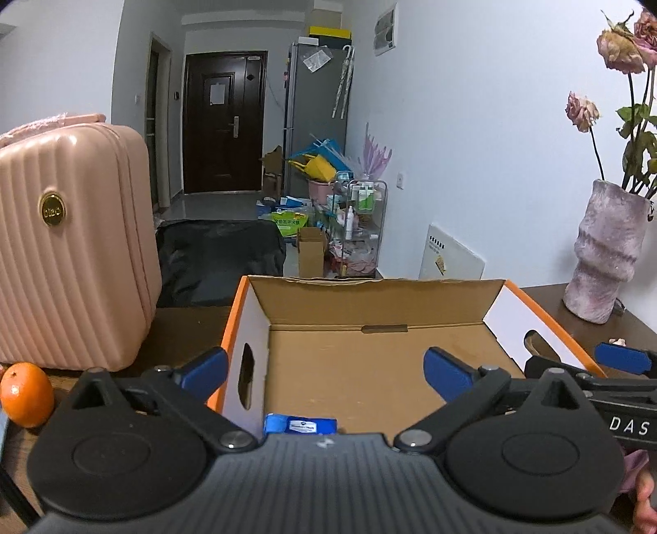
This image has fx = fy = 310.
Input: What's nearer the camera in this picture, the blue handkerchief tissue pack at x=302, y=425 or the point at x=536, y=81?
Output: The blue handkerchief tissue pack at x=302, y=425
Input: Checking: how far is the open cardboard box at x=370, y=312 from my camera right now? Spell it out.
Output: Thirty-five centimetres
Input: How far into the scene is the pink suitcase at x=70, y=255, counting from the camera? Spell it out.
Output: Eighteen centimetres
Input: Say the depth of the point at x=472, y=268. Spell it out.
Output: One hundred eight centimetres
Input: Tell me which of the point at x=393, y=62 and the point at x=207, y=256 sits nearer to the lens.
Output: The point at x=207, y=256
Input: Which is nearest the camera out of the point at x=92, y=339 and the point at x=241, y=230?
Output: The point at x=92, y=339
